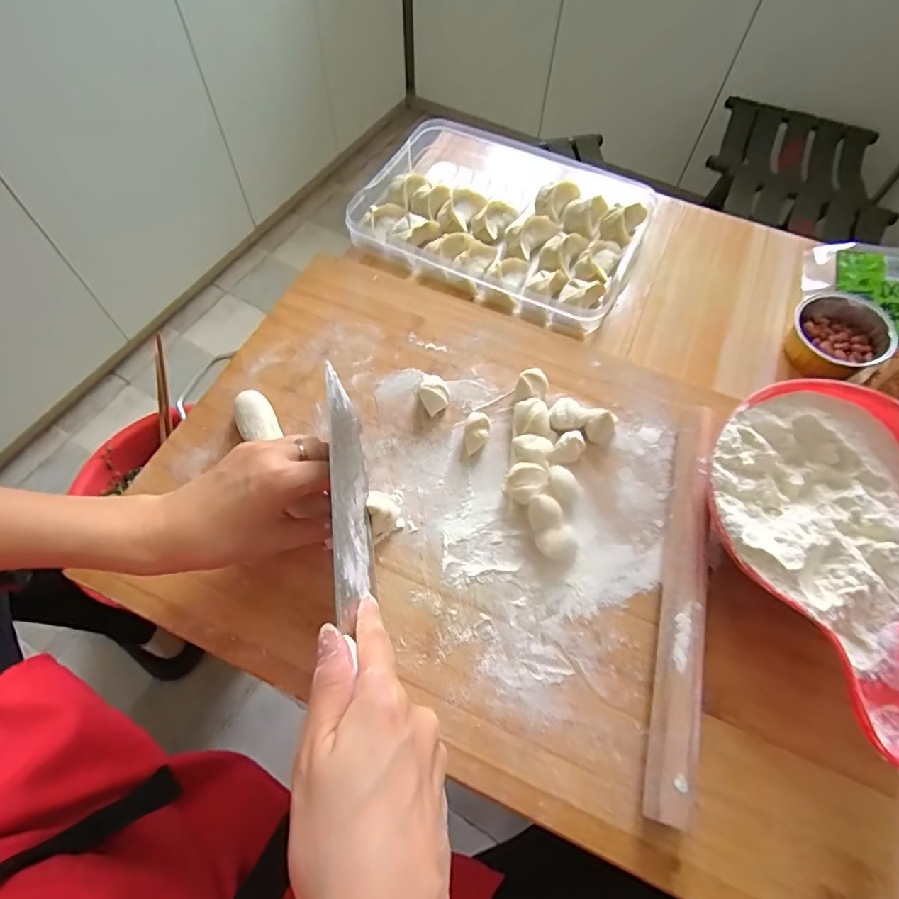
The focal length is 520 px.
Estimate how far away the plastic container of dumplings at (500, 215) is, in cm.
54.5
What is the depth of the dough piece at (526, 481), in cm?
38.0
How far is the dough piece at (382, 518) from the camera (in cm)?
36.7
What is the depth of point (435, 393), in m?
0.402
